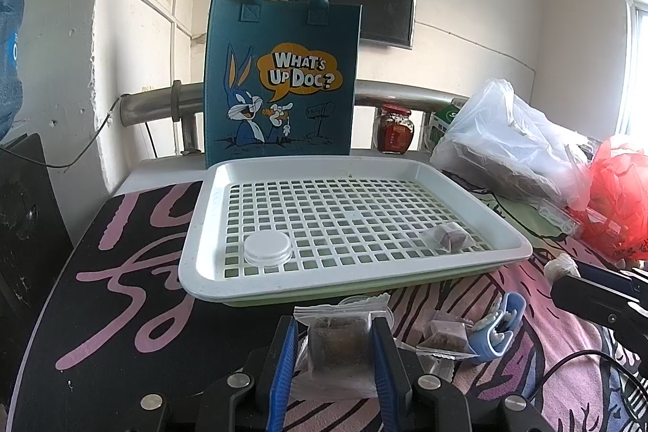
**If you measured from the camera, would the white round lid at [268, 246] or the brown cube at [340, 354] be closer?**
The brown cube.

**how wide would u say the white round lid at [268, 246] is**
1.5 inches.

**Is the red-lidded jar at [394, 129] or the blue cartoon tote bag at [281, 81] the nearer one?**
The blue cartoon tote bag.

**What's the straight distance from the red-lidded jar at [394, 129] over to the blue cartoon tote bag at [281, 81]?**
9.9 inches.

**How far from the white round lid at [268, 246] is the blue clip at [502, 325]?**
7.6 inches.

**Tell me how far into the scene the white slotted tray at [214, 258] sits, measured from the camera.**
9.0 inches.

